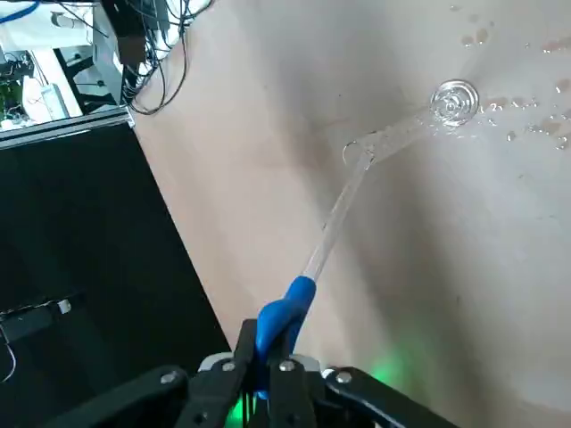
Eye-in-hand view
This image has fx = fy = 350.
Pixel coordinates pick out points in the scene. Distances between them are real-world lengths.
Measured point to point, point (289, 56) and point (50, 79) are 1865 mm apart.
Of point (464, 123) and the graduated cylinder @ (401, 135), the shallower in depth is point (464, 123).
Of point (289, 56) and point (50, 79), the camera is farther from point (50, 79).
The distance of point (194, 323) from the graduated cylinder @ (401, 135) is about 1132 mm.
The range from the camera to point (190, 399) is 88 mm.
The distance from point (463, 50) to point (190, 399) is 492 mm.
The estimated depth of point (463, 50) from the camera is 429 mm.
